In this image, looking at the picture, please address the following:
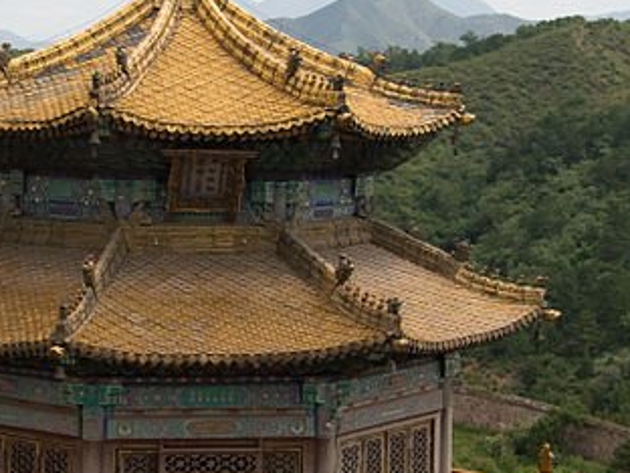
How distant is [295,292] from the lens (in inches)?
788

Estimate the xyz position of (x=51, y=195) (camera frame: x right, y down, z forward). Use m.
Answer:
(-3.41, -0.53, 21.11)

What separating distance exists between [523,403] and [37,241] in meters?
40.8

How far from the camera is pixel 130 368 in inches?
726

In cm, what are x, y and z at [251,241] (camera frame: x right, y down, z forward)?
(-81, 6, 2091)

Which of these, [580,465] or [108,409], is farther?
[580,465]

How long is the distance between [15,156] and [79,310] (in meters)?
3.48

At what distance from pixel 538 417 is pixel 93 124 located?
42.2 metres

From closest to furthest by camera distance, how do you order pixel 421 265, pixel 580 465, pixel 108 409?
pixel 108 409
pixel 421 265
pixel 580 465

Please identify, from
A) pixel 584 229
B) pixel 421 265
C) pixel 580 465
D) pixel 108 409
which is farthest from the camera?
pixel 584 229

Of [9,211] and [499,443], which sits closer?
[9,211]

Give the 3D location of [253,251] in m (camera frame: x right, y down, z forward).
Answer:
(-0.79, 0.19, 20.90)

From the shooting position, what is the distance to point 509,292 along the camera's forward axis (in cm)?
2258

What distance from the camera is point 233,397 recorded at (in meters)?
19.3

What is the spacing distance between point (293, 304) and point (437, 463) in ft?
12.1

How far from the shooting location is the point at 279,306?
64.4ft

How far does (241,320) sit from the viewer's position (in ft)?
63.0

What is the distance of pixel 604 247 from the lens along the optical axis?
253ft

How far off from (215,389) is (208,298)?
1.13 metres

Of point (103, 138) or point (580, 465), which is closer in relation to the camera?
point (103, 138)

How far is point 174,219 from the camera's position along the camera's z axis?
20732 mm

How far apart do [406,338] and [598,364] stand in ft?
160

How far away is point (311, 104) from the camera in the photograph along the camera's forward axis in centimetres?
2031
